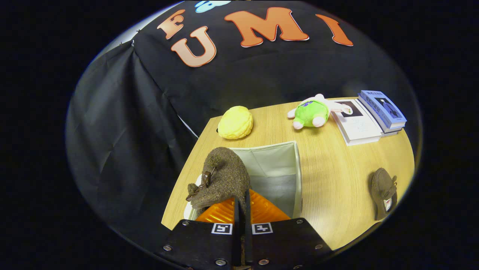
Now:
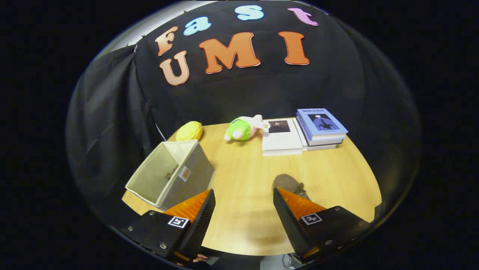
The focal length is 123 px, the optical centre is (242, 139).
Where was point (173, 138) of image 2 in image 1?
[213, 131]
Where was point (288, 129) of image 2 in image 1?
[359, 113]
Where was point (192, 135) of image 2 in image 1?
[244, 125]
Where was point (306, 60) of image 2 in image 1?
[350, 43]
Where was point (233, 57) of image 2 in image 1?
[275, 29]
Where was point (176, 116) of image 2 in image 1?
[202, 102]
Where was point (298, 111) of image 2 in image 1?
[363, 92]
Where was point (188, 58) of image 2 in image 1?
[210, 33]
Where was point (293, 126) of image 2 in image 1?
[361, 109]
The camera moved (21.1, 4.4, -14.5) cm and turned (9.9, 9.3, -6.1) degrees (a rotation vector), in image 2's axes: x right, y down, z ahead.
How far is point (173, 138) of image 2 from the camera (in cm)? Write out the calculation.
Same point in image 1: (213, 131)
Lens distortion: too large to triangulate
Depth ≈ 80.9 cm
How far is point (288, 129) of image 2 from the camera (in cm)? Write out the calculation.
Same point in image 1: (359, 113)
Lens distortion: too large to triangulate
Depth ≈ 54.7 cm
